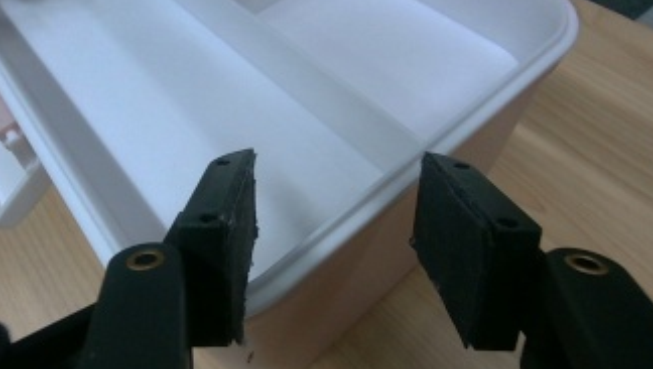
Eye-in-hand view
Q1. Not the pixel distance, the real one: how far is the spot at (x=448, y=210) from the spot at (x=385, y=323)? Tell me briefly.
A1. Just about 143 mm.

Q2. Nearer to camera: the spot at (x=182, y=41), or the spot at (x=448, y=210)? Answer in a sentence.
A2. I'd say the spot at (x=448, y=210).

Q3. Estimate the true distance between the spot at (x=182, y=41) and the spot at (x=119, y=47). Tell me briefly.
A3. approx 33 mm

Q4. distance camera the spot at (x=119, y=47)
Tell me briefly.
A4. Looks like 219 mm.

